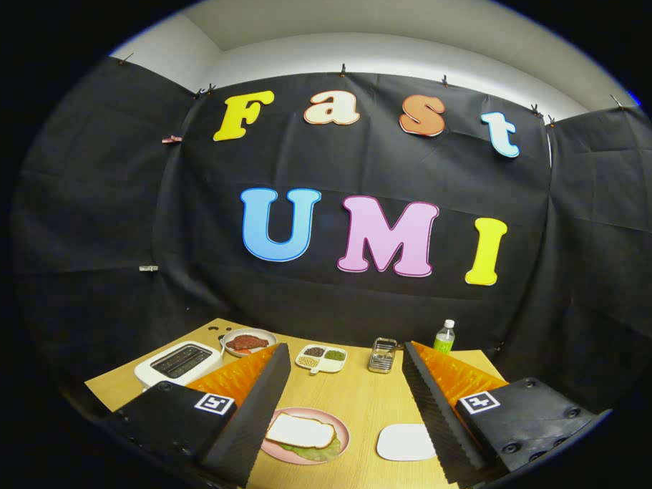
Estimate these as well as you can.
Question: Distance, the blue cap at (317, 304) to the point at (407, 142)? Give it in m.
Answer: No blue cap in view, so I can't say.

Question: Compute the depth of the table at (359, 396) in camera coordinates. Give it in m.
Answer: The camera sees the table at (359, 396) at a depth of 0.495m.

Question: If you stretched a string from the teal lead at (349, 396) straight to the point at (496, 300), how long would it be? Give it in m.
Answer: This image doesn't seem to have a teal lead in it.

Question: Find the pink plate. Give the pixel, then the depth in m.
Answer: (340, 424), 0.343m

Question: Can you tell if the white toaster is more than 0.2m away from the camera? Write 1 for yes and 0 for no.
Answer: 1

